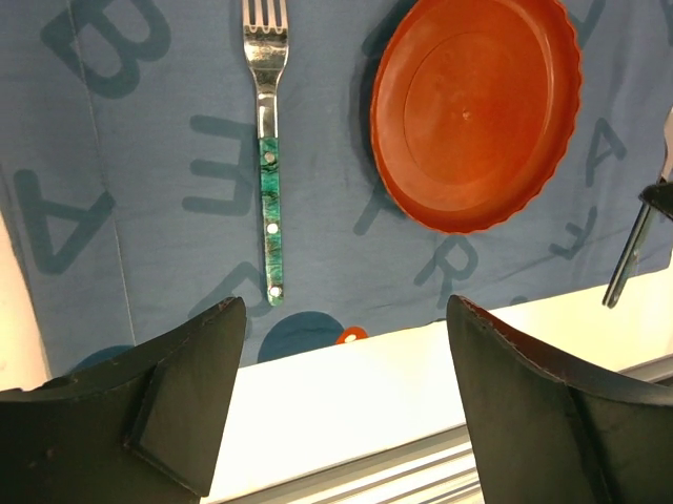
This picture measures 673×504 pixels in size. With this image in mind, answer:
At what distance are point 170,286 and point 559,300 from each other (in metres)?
0.362

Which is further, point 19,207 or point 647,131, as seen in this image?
point 647,131

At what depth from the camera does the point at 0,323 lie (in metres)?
0.236

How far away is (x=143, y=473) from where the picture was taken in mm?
77

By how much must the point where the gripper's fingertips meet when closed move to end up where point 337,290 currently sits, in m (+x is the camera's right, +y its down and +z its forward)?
(-0.005, 0.009, 0.160)

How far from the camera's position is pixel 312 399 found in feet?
1.107

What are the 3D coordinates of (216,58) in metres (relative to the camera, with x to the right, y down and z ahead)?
(-0.071, -0.110, 0.230)

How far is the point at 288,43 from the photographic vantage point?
0.785 ft

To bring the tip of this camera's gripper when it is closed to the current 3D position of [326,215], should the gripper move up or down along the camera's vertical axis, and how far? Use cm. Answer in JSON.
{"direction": "up", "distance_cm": 4.5}

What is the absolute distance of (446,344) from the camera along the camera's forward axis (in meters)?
0.372

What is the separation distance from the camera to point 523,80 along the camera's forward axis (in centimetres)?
30.3

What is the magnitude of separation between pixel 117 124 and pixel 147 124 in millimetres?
15

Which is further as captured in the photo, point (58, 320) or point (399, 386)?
point (399, 386)

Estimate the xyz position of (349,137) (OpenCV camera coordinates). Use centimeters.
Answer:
(0.5, -7.7, 27.2)

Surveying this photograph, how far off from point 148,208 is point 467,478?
1.412 feet

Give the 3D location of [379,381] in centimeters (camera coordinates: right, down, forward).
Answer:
(3.2, 11.2, 35.8)

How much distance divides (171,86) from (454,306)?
0.194 meters

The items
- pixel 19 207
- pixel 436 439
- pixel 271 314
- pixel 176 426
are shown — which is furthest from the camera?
pixel 436 439

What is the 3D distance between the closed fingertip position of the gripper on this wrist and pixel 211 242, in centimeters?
14.5

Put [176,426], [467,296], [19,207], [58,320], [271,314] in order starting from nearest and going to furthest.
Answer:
[176,426]
[19,207]
[58,320]
[271,314]
[467,296]

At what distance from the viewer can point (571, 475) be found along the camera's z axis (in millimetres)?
67

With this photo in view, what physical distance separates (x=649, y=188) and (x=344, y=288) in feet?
0.834

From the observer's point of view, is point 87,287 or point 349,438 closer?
point 87,287

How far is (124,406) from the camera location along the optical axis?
0.233ft

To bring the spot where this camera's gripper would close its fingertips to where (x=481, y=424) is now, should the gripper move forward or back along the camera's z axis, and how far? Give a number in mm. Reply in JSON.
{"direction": "back", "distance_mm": 39}

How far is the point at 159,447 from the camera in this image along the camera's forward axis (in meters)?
0.083

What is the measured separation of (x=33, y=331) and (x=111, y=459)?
0.230 meters
